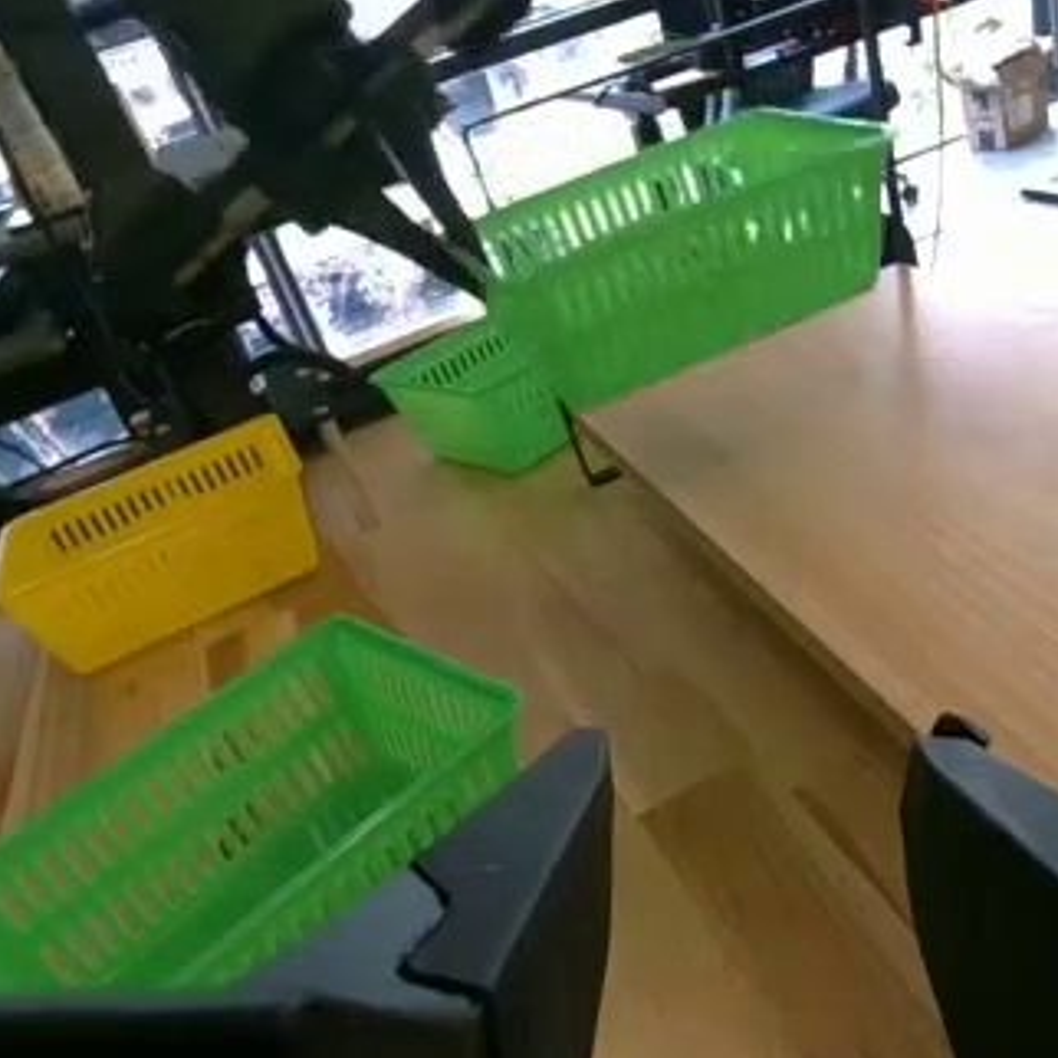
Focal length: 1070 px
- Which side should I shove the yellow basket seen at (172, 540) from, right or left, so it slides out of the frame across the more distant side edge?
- left
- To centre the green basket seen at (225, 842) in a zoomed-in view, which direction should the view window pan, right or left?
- left
